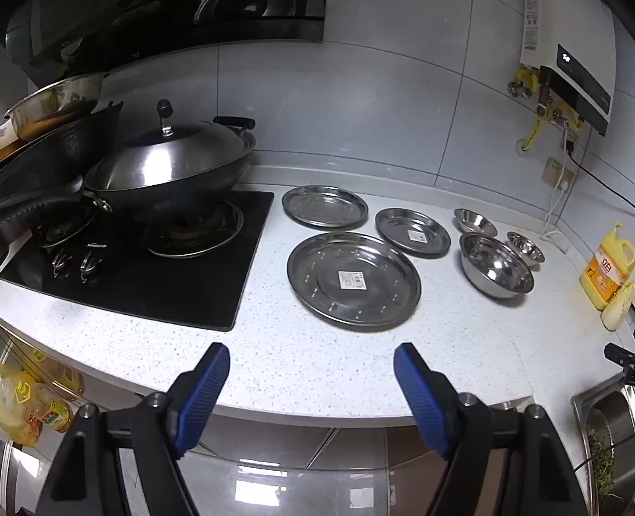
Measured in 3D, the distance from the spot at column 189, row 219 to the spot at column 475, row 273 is 20.1 inches.
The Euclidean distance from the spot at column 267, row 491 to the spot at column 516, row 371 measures 35.3 inches.
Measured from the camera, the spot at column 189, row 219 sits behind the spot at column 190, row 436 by 14.2 inches.
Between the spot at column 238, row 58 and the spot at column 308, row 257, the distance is 19.2 inches.
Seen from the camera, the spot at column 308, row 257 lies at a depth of 17.2 inches.
